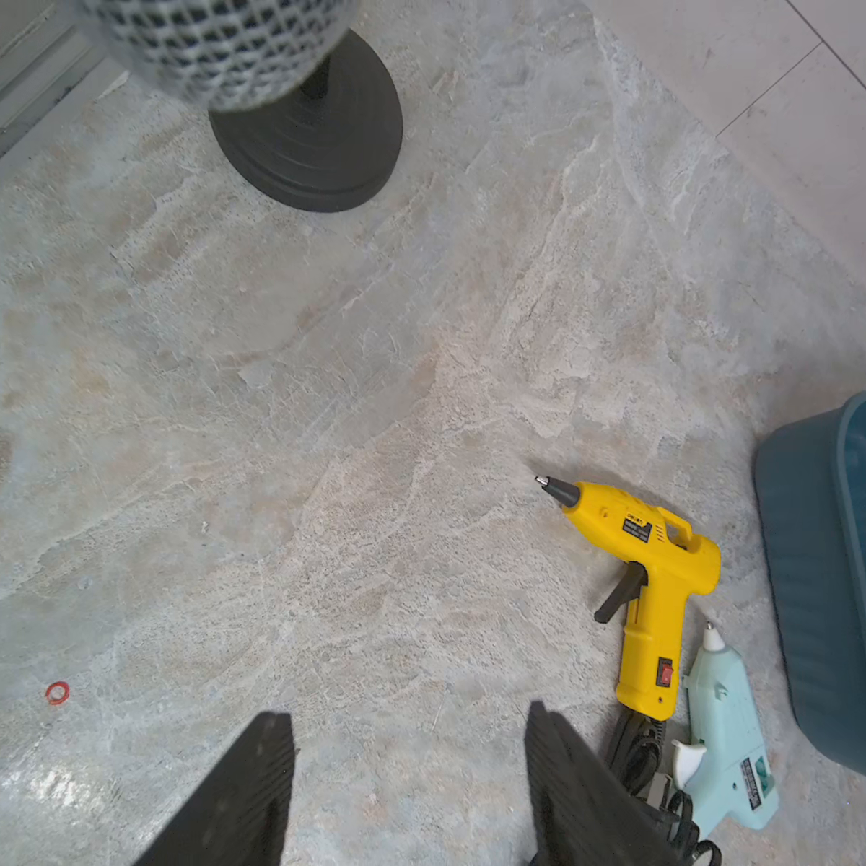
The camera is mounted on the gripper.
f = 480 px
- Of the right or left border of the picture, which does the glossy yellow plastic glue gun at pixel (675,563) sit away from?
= left
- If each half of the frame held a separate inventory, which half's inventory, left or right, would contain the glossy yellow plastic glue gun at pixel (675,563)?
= right
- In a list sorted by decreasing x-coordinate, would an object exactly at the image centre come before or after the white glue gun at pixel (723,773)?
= after
